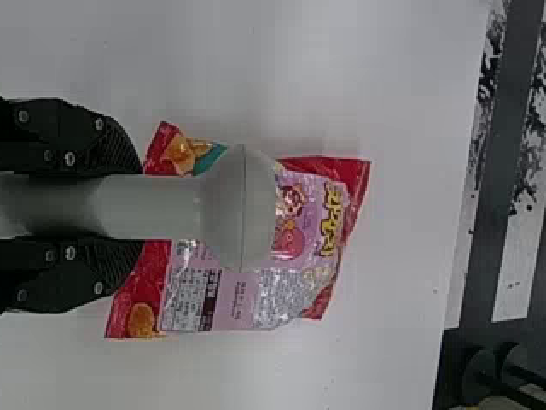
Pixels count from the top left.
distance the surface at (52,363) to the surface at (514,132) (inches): 93
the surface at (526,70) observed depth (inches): 80
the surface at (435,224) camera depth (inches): 21
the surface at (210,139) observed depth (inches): 14
